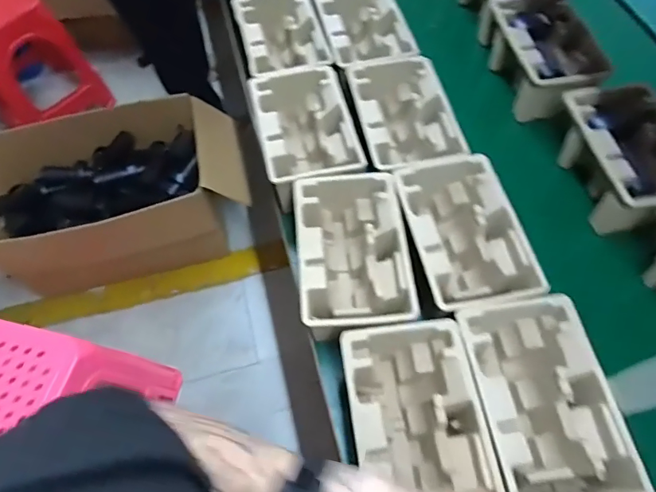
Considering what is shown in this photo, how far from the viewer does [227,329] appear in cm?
148.4

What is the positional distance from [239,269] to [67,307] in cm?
57.8

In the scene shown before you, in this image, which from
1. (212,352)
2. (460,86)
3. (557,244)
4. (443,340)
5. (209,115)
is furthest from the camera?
(212,352)

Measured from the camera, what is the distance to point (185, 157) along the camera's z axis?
55.19 inches

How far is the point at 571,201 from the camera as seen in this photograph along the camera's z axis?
0.77m

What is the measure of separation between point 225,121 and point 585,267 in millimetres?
1074

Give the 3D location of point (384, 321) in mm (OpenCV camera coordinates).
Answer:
(69, 93, 563)

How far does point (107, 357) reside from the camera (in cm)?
101.2

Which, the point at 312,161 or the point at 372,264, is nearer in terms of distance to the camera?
the point at 372,264

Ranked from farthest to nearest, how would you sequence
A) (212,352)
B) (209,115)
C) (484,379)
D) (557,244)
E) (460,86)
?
1. (212,352)
2. (209,115)
3. (460,86)
4. (557,244)
5. (484,379)

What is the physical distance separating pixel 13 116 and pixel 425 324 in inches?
71.54

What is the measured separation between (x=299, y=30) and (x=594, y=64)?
529 mm

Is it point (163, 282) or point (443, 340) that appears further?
point (163, 282)

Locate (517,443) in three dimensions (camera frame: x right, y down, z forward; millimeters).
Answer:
(201, 211, 490)

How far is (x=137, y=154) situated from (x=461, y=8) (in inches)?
40.41

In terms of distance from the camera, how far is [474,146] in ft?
3.02

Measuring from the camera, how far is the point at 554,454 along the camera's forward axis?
0.54 metres

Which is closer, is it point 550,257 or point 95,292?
point 550,257

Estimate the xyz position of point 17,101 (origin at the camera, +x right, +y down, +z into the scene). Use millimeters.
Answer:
(-1152, -535, 1655)

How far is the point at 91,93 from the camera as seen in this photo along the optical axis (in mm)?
1780

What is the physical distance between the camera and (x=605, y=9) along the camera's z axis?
101.6 cm

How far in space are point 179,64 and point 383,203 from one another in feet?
3.81

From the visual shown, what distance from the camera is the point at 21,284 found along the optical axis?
1.38 m
